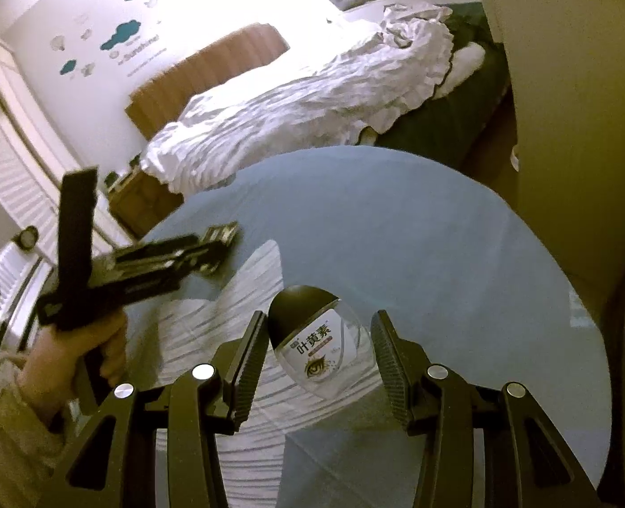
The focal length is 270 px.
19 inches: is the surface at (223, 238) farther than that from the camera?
No

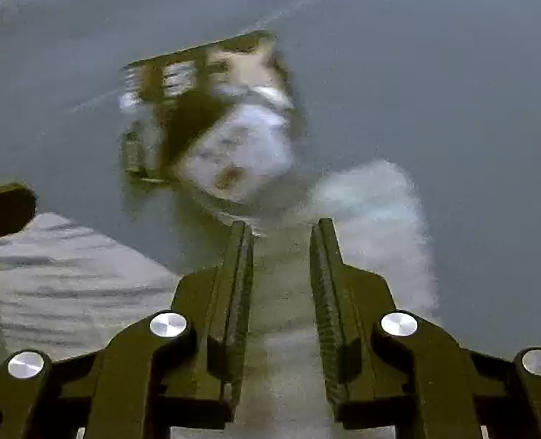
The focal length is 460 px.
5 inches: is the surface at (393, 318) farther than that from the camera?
No

